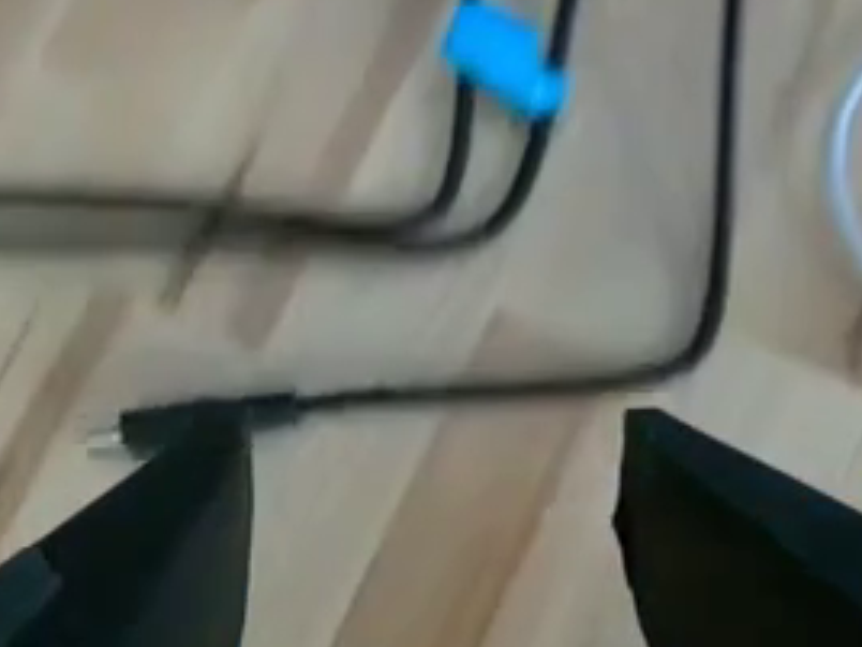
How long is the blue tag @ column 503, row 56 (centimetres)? 3.3 centimetres.
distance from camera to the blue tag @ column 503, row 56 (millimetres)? 241 millimetres.
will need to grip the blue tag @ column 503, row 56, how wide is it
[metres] 0.018 metres.
